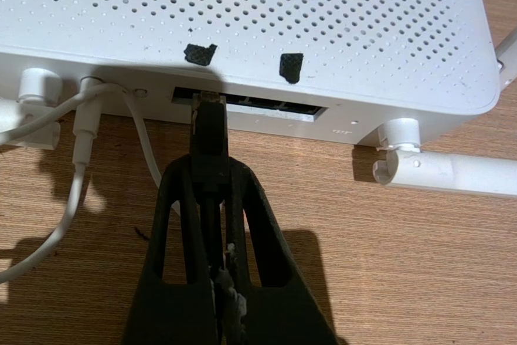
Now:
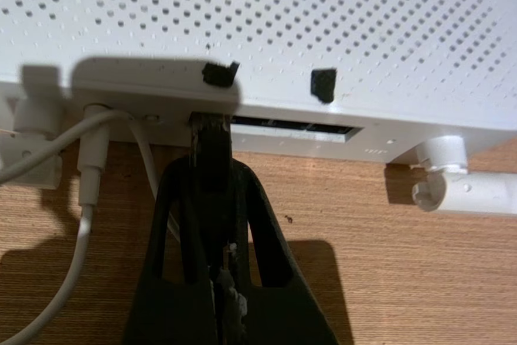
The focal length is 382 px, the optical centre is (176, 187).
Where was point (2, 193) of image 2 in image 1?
[6, 155]
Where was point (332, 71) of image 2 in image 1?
[299, 55]
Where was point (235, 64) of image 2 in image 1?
[213, 46]
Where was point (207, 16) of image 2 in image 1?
[191, 3]
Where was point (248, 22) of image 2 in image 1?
[227, 9]
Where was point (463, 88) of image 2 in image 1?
[416, 75]
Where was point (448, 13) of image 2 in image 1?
[409, 9]
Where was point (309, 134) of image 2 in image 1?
[281, 113]
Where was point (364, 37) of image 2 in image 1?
[330, 27]
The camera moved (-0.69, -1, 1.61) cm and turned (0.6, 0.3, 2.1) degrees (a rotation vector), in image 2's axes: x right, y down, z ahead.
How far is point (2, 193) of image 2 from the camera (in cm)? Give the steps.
Same point in image 1: (6, 155)
Lens distortion: small
With the camera's turn undone = (6, 155) rotated by (-0.6, -0.3, -2.1) degrees = (3, 165)
Disparity in y = 165 − 193 = -28 px
Pixels from centre = 165 − 187 = -22 px
Depth = (focal length × move down − pixels from centre × move ahead) / disparity = (382 × (-1) − (-22) × 1.61) / (-28) = (-382 − (-35.42)) / (-28) = -346.58 / (-28) = 12.4 cm
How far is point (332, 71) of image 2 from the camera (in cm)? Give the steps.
Same point in image 1: (299, 55)
Lens distortion: small
With the camera's turn undone = (299, 55) rotated by (-0.6, -0.3, -2.1) degrees = (292, 55)
Disparity in x = 292 − 332 = -40 px
Pixels from centre = 292 − 176 = 116 px
Depth = (focal length × move right − pixels from centre × move ahead) / disparity = (382 × (-0.69) − 116 × 1.61) / (-40) = (-263.58 − 186.76) / (-40) = -450.34 / (-40) = 11.3 cm
